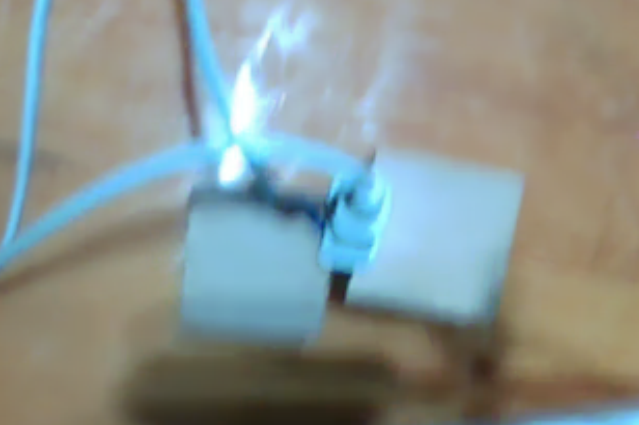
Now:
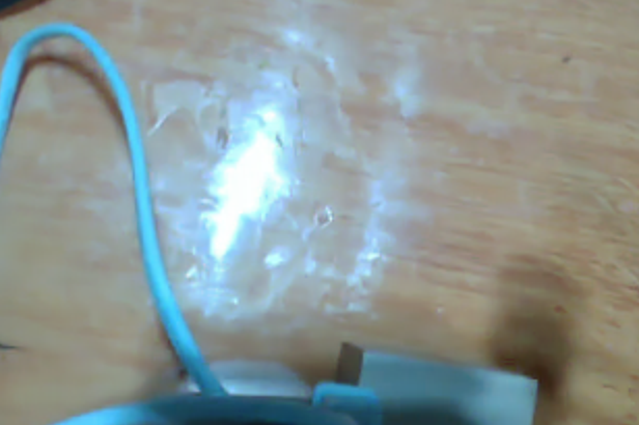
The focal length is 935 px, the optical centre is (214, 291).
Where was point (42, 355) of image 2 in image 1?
[90, 166]
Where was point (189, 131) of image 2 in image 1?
out of view
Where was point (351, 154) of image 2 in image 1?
out of view
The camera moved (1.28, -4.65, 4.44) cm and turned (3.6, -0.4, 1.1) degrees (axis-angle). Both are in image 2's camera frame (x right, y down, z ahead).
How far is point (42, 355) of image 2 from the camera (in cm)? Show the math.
In image 1: (90, 166)
Lens distortion: small
With the camera's turn undone = (90, 166) rotated by (-3.6, 0.4, -1.1) degrees = (96, 228)
Parallax in y = 228 - 355 = -127 px
Pixels from centre = 228 - 291 = -63 px
Depth = (focal length · move down - pixels from centre · move ahead) / parallax = (935 · (-4.65) - (-63) · 4.44) / (-127) = (-4347.75 - (-279.72)) / (-127) = -4068.03 / (-127) = 32.0 cm
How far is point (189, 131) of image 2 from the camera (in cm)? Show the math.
In image 1: out of view, so can't triangulate
Depth by eye ≈ 31.7 cm
